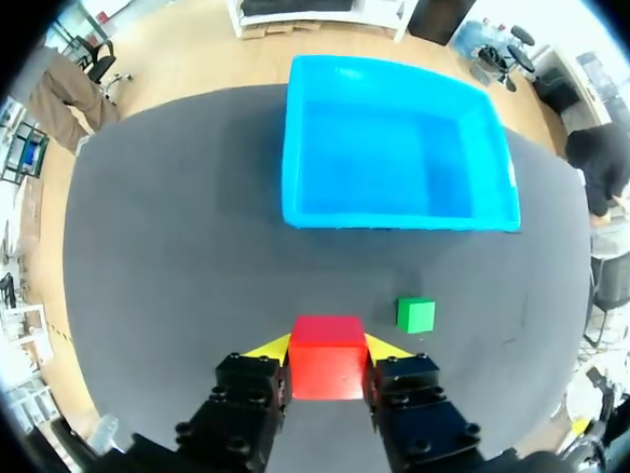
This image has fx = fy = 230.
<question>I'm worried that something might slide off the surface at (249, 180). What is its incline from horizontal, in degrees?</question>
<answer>0°.</answer>
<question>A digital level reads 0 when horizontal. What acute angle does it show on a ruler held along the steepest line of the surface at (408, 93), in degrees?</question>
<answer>86°.</answer>
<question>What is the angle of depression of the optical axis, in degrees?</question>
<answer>84°.</answer>
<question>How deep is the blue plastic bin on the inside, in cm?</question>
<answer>6.9 cm.</answer>
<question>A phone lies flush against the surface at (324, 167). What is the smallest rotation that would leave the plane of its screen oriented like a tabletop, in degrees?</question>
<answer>3°.</answer>
